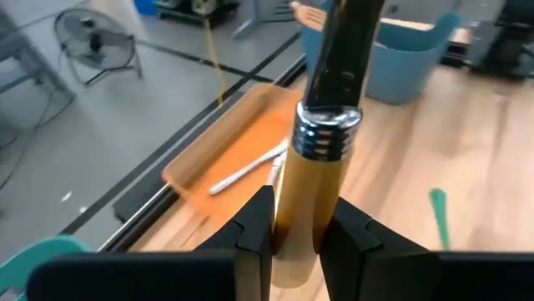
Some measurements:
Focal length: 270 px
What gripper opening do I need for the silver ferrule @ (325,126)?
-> 1.3cm
